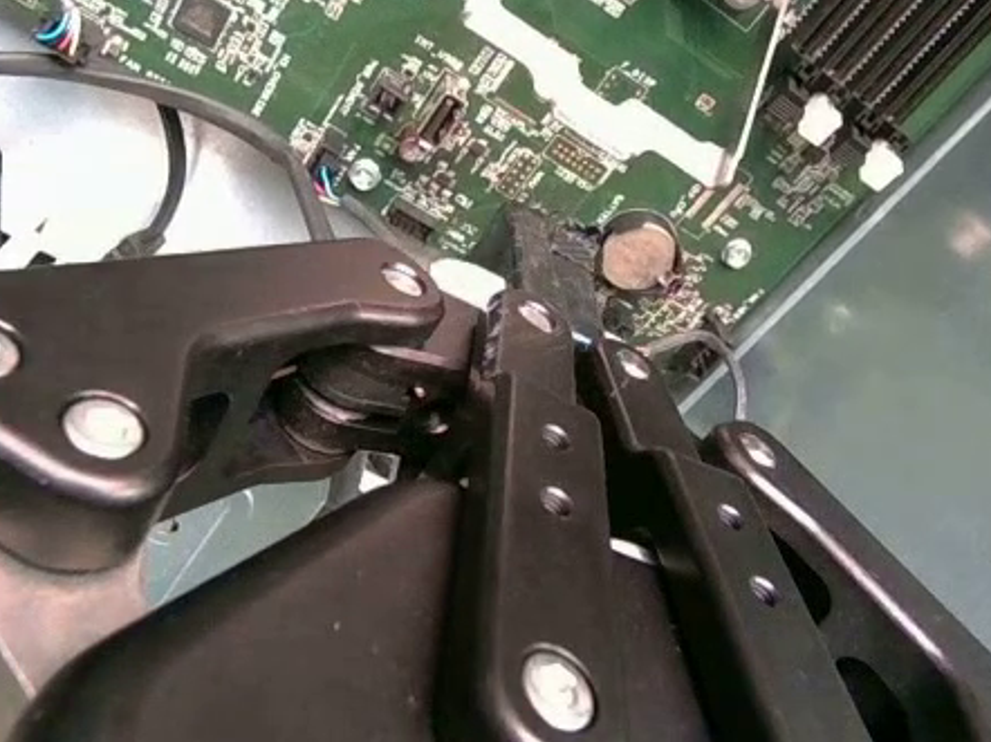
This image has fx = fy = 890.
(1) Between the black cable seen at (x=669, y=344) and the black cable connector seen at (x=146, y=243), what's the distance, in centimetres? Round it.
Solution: 15
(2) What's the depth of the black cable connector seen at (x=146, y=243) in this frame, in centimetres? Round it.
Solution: 24
